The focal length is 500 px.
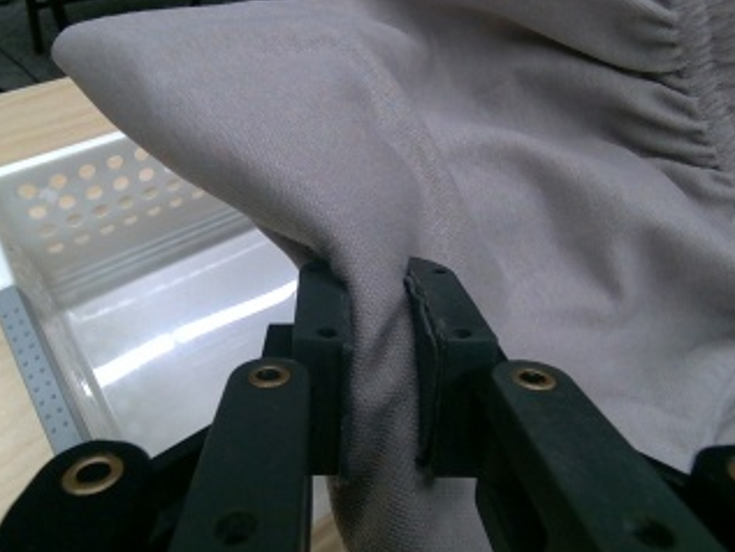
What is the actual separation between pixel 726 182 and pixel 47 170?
286 mm

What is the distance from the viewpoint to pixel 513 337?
145 mm

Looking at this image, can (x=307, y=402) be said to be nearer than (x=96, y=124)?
Yes

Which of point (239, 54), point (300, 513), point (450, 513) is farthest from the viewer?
point (239, 54)

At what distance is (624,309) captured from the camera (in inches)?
6.65

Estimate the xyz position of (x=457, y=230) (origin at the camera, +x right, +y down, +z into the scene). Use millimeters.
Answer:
(22, -11, 123)

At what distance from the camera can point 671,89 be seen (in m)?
0.172

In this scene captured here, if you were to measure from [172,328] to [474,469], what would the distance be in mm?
247

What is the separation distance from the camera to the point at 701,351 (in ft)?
0.570

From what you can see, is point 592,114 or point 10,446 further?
point 10,446

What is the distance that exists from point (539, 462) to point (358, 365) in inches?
1.49

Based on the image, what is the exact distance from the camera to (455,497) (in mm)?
85

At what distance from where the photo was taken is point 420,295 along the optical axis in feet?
0.305

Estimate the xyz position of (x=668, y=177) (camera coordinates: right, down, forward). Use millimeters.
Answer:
(103, -34, 180)

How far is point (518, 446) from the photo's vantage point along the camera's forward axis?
64 mm

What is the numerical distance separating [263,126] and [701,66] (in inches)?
5.68

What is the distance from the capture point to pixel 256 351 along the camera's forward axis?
0.297 metres

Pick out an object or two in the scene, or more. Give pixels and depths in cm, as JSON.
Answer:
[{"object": "white perforated basket", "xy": [35, 216], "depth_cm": 24.9}]
